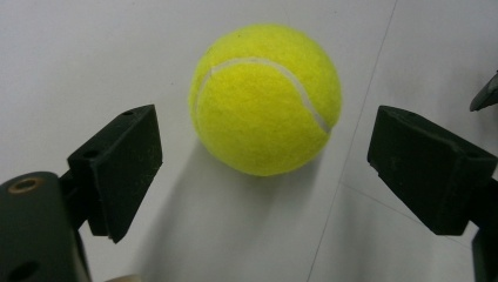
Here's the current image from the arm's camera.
Query: The tennis ball: how wide?
A. 2.3 inches B. 1.4 inches C. 3.9 inches D. 6.6 inches
Result: A
Query: If I'm looking through this camera, how far away is the tennis ball?
A. 3.5 inches B. 6.4 inches C. 11.7 inches
Result: A
